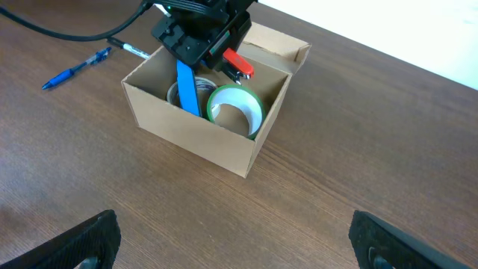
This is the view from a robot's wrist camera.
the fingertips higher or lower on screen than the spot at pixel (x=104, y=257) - Higher
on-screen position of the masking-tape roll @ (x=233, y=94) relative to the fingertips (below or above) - Above
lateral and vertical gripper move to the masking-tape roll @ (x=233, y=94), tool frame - Left: 7 mm / down: 29 mm
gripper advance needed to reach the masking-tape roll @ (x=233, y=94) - 294 mm
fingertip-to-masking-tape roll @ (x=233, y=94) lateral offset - Left: 7 mm
